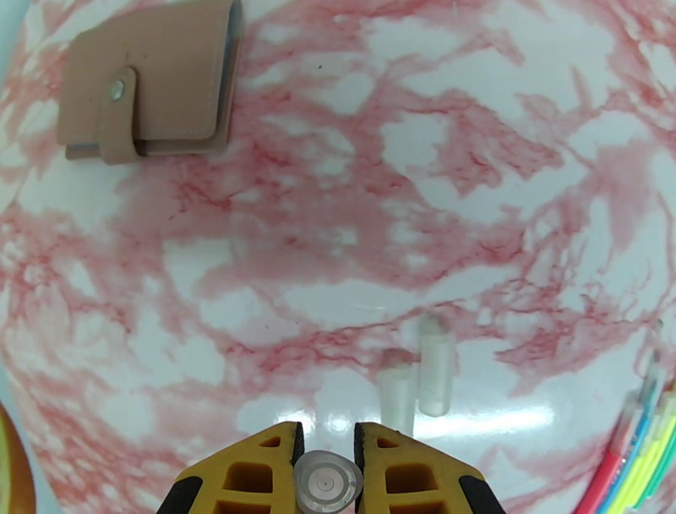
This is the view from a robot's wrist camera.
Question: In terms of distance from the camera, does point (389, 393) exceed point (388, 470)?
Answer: yes

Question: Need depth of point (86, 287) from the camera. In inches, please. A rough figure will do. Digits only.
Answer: 6

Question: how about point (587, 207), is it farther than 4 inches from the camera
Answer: yes

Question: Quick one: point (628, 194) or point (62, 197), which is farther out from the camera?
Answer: point (62, 197)

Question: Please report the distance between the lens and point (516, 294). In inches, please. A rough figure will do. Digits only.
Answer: 6

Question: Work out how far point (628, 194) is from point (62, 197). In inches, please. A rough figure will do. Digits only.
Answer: 12

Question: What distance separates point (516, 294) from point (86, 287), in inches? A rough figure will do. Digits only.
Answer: 9

